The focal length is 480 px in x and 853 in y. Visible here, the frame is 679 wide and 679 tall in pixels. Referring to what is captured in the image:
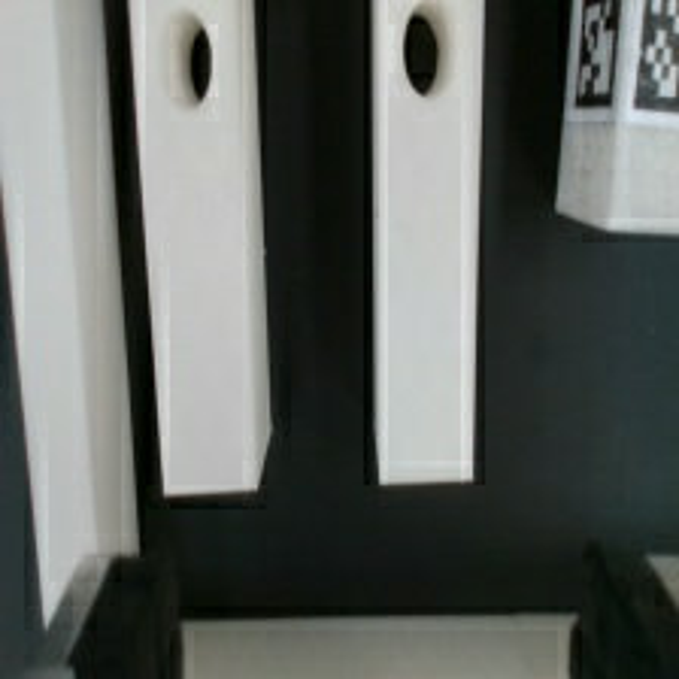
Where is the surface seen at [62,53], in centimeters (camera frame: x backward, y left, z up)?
(-13.8, 8.1, 4.5)

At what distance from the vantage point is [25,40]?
5.30 inches

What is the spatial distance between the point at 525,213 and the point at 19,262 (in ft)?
0.542

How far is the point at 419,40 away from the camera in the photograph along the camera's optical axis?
0.529 feet

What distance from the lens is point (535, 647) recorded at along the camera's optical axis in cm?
18.4

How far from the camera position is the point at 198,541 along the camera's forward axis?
0.187 meters

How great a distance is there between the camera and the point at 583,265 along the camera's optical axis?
17.5 centimetres

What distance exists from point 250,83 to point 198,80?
0.87 inches

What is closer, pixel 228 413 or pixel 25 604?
pixel 228 413

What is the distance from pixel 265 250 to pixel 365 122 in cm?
4.4

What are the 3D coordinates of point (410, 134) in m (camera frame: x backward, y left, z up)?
(-0.138, -0.019, 0.032)

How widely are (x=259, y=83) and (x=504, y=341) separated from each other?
0.338ft

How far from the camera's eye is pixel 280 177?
0.555 feet

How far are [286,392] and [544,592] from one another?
112 millimetres

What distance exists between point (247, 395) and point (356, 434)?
0.165 feet

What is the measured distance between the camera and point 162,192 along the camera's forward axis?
13.9 centimetres

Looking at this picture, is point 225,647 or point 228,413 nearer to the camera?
point 228,413

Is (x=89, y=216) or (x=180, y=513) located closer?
(x=89, y=216)

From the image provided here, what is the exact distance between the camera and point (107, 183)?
0.536ft

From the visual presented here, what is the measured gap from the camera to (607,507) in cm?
18.8

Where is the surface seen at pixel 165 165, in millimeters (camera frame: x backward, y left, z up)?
(-138, 51, 27)
